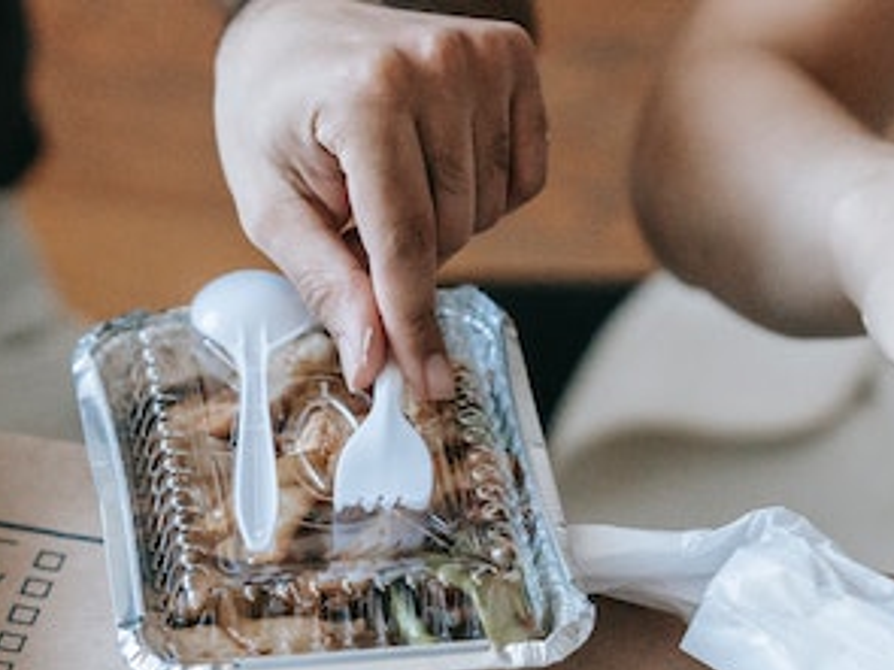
Question: Looking at this photo, what's the depth of the plastic spoon? Roughly is fine.
Answer: 119 cm

Question: I want to know how far the white tissue paper at pixel (877, 668) is from the plastic spoon at pixel (250, 347). Roughly is fine.
Answer: 23 cm

